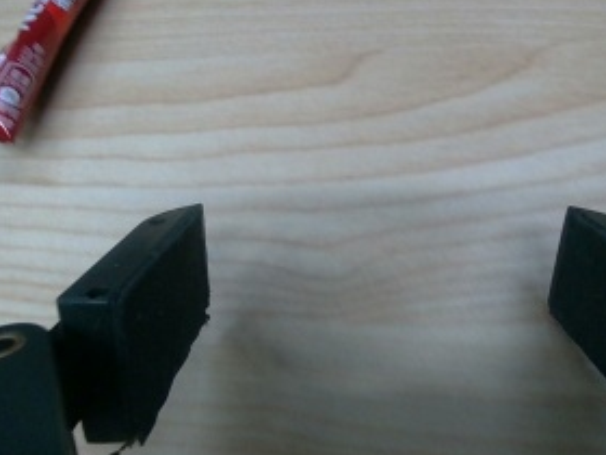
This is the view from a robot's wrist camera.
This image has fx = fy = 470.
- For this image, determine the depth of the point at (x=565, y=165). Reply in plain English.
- Somewhere near 4.6 inches.
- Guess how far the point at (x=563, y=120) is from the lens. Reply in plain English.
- 4.9 inches, roughly.
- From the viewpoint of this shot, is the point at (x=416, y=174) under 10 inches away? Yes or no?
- yes
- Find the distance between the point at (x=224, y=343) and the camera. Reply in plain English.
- The camera is 4.4 inches from the point at (x=224, y=343).
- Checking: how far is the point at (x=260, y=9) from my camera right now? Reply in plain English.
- About 6.3 inches from the camera.
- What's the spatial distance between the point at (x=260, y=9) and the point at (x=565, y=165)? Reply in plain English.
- The distance is about 4.3 inches.
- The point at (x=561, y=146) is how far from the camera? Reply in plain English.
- About 4.8 inches from the camera.
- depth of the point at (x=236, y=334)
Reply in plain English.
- Around 4.4 inches.
